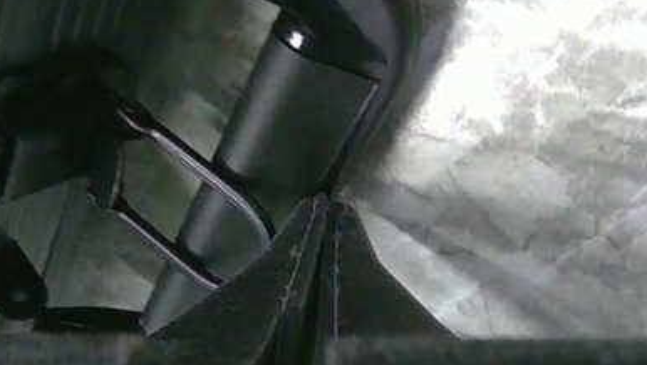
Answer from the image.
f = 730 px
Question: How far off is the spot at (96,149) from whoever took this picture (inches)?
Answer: 6.1 in

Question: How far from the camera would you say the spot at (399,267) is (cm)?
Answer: 16.1 cm

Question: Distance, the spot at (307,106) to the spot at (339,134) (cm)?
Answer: 0.9 cm

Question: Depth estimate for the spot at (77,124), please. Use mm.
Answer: 147 mm

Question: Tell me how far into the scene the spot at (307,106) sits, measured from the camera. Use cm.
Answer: 13.7 cm

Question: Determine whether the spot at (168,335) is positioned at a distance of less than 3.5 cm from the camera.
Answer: no

